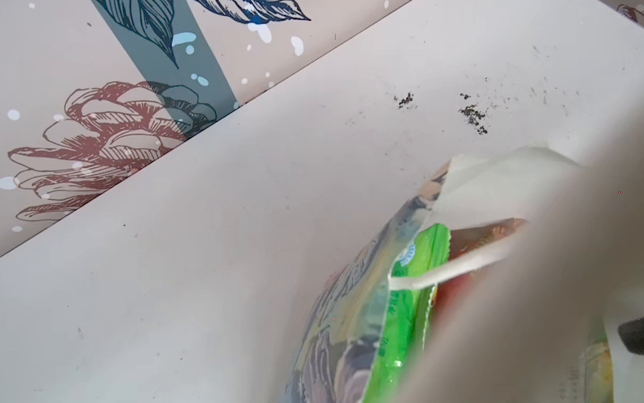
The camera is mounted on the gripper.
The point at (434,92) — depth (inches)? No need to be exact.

20 inches

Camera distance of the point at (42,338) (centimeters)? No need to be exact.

40 centimeters

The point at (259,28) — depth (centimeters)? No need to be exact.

49 centimeters

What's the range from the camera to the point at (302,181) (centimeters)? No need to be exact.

46 centimeters

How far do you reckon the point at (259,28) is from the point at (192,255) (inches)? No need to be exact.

11 inches

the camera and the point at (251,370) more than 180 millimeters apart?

Yes

